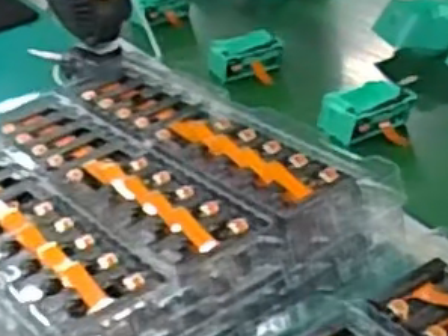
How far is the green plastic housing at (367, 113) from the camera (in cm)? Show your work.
Edges: (317, 119), (412, 109)
Actual span ≈ 9.6 cm
Apparent span = √((412 - 317)² + (119 - 109)²) = 96 px
Focal length ≈ 860 px
Depth = focal length × actual span / apparent span = 860 × 9.6 / 96 = 86.0 cm
